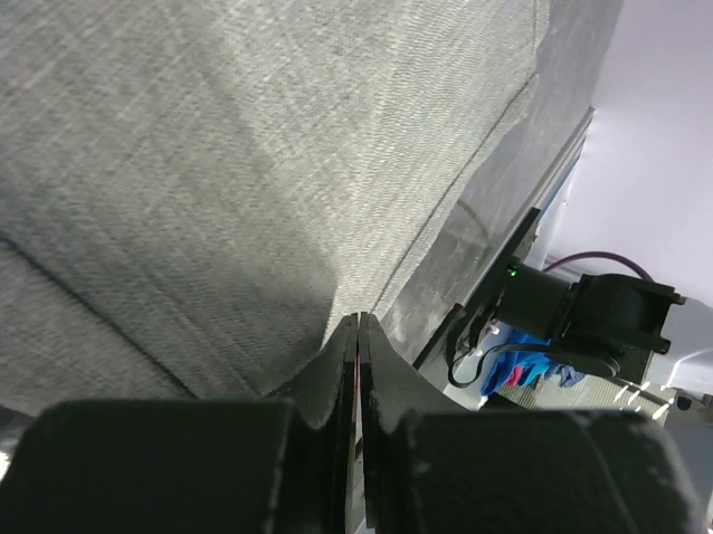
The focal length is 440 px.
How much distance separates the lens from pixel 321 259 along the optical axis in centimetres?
14.5

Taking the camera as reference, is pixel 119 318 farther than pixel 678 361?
No

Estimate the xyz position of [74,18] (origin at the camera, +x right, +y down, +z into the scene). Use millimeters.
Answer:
(-41, -36, 63)

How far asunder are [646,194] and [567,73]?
337mm

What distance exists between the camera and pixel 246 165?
0.10m

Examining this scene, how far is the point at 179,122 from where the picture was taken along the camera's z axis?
0.08 metres

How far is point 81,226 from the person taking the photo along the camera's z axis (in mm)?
77

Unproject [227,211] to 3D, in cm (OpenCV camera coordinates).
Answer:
(-3.0, -1.3, 10.2)

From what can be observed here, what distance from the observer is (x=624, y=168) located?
59.2 centimetres

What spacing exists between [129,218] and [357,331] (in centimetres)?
6.9

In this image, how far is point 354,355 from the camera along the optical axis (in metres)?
0.11

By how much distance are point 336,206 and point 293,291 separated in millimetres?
30

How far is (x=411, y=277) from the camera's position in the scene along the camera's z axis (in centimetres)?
23.9

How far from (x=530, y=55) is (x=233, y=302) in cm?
21.9

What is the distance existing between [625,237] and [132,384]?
0.73m

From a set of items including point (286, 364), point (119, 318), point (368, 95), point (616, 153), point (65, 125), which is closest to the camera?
point (65, 125)

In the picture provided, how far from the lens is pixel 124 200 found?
0.266ft

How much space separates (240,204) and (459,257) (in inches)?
8.81

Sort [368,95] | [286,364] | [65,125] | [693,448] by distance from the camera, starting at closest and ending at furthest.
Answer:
1. [65,125]
2. [368,95]
3. [286,364]
4. [693,448]

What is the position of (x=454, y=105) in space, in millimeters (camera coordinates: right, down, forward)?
(41, -69, 185)

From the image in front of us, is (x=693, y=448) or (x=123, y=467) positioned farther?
(x=693, y=448)

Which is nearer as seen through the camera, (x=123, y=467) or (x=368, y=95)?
(x=123, y=467)

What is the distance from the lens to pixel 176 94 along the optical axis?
0.08 meters
